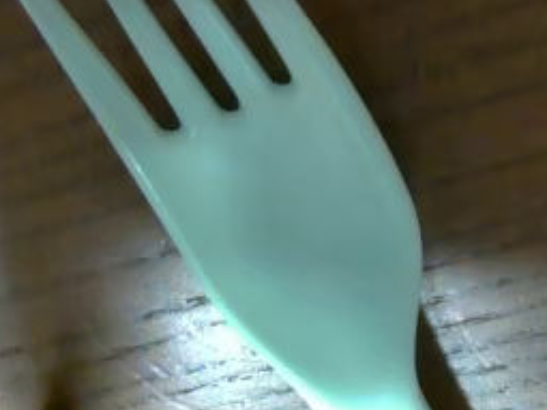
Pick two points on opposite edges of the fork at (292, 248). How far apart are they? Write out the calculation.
Real size ≈ 2.5 cm
Edges: (213, 300), (400, 179)
Size in the image = √((400 − 213)² + (300 − 179)²) = 223 px
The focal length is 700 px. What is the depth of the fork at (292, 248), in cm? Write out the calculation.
Distance = focal length × real size ÷ size in the image = 700 × 2.5 ÷ 223 = 7.8 cm
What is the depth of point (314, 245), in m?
0.074
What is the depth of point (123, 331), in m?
0.086
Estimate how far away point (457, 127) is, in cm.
7.3
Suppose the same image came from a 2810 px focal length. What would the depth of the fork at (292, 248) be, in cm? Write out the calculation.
Distance = focal length × real size ÷ size in the image = 2810 × 2.5 ÷ 223 = 31.5 cm
